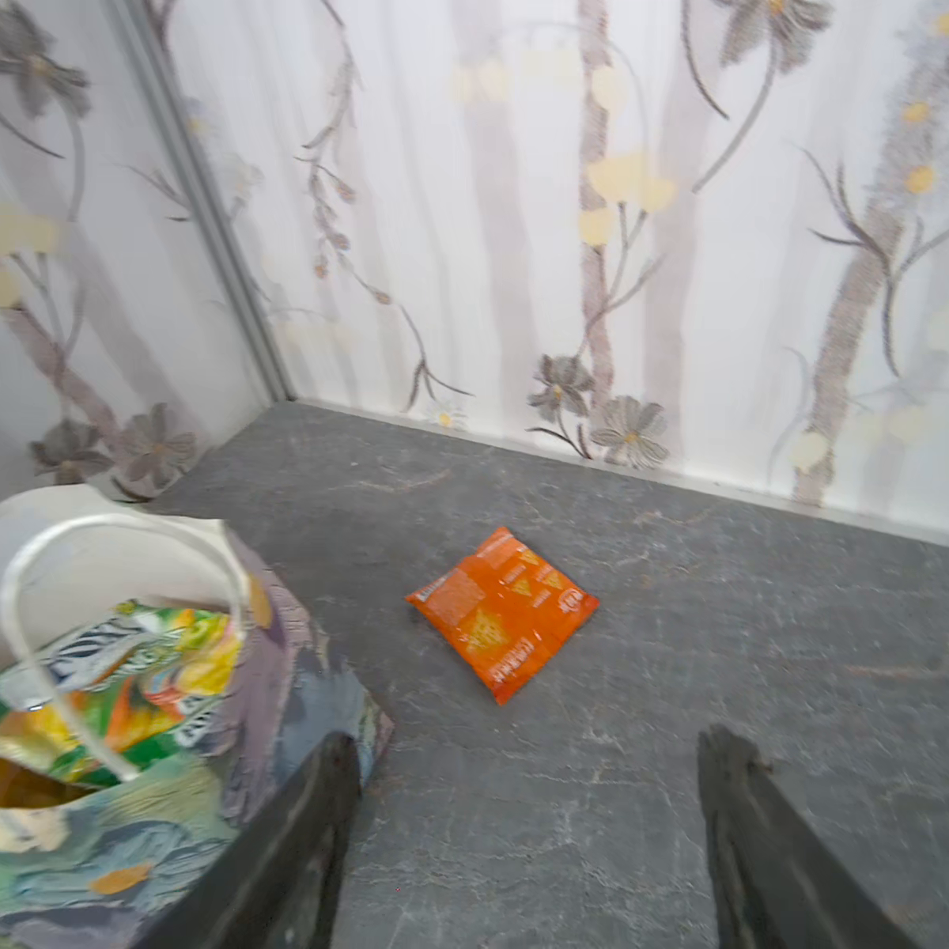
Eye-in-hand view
Q: If the green packet at (x=141, y=670) and the orange packet at (x=504, y=604) got mixed up and traded places, where would the orange packet at (x=504, y=604) sit relative to the green packet at (x=141, y=670) afterward, right or left?
[A] right [B] left
A: B
Q: If the green packet at (x=141, y=670) got shoved toward the orange packet at (x=504, y=604), would it move to the right from the camera's view?
[A] no [B] yes
A: B
Q: Is the claim 'the bag at (x=56, y=878) is not on the left side of the photo' correct?
[A] yes [B] no
A: B
Q: Suppose the green packet at (x=141, y=670) and the orange packet at (x=504, y=604) were aligned directly in front of the lens, one behind the other. Which would be hidden, the green packet at (x=141, y=670) or the orange packet at (x=504, y=604)?
[A] the green packet [B] the orange packet
A: B
Q: Pushing it toward the image centre, which direction does the bag at (x=56, y=878) go: left or right?
[A] right [B] left
A: A
